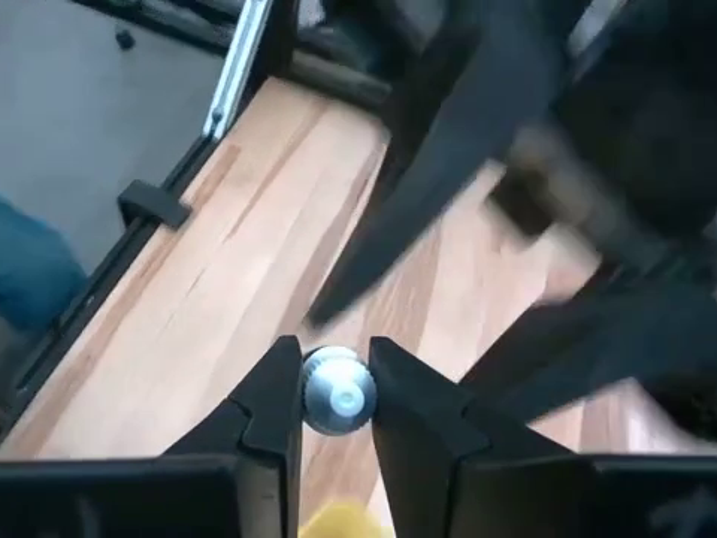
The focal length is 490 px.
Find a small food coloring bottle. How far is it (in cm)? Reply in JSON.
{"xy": [338, 392], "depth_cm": 9.1}
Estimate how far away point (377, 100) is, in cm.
49.9
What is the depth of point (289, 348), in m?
0.099
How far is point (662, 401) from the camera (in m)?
0.157
